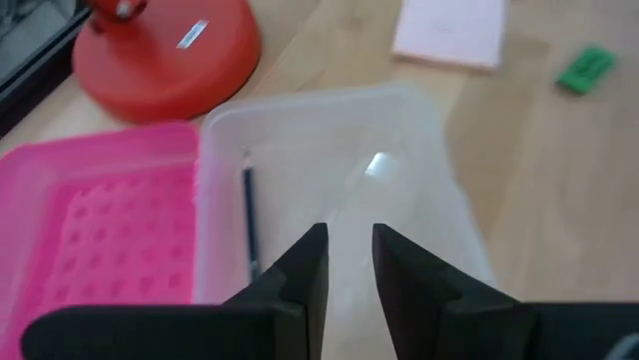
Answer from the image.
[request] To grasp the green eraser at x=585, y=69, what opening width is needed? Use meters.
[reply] For the green eraser at x=585, y=69, the width is 0.022 meters.
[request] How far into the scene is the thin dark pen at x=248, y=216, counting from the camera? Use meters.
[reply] The thin dark pen at x=248, y=216 has a depth from the camera of 0.194 meters.
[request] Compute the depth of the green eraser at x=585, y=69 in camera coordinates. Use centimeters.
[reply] Looking through the camera, the green eraser at x=585, y=69 is about 21.9 centimeters away.
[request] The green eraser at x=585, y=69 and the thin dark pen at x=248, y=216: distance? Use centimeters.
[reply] A string stretched from the green eraser at x=585, y=69 to the thin dark pen at x=248, y=216 would measure 24.7 centimeters.
